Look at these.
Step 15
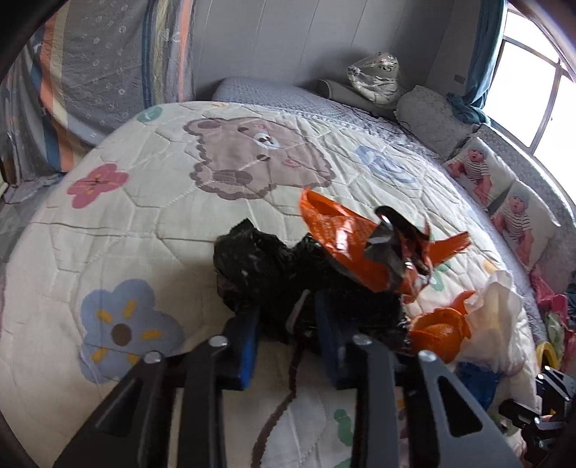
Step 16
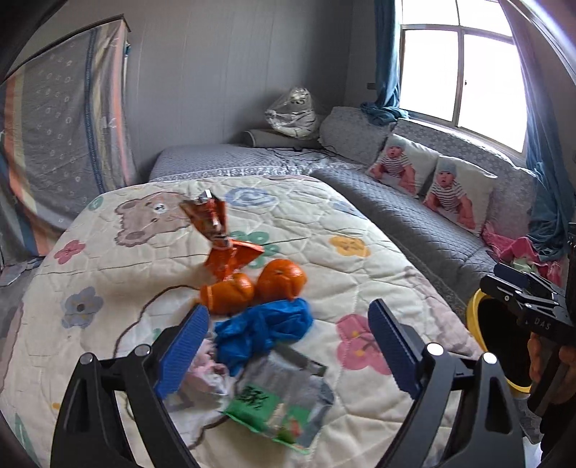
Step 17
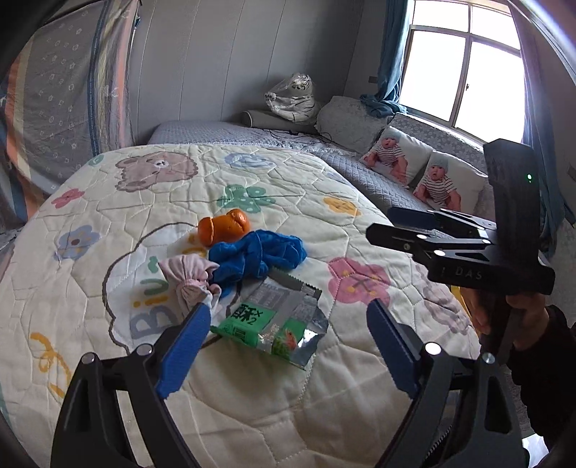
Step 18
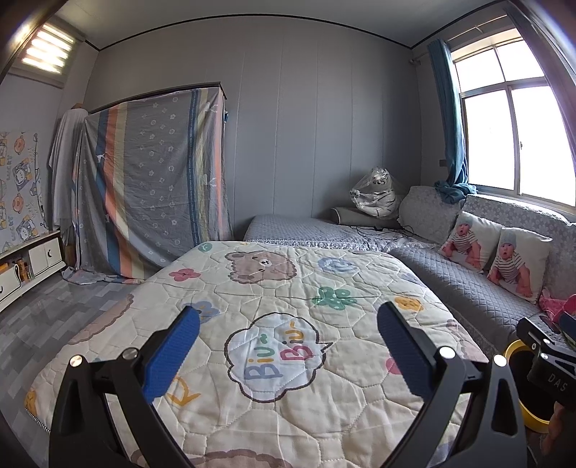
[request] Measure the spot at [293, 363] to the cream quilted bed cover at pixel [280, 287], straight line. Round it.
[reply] 24 cm
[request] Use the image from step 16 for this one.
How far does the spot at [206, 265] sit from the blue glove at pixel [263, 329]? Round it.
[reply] 15 cm
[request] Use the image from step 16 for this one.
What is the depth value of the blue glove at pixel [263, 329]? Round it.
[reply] 19 cm
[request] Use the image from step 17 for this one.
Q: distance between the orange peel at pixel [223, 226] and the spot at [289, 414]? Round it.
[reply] 20 cm
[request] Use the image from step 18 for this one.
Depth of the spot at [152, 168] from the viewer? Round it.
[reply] 147 cm
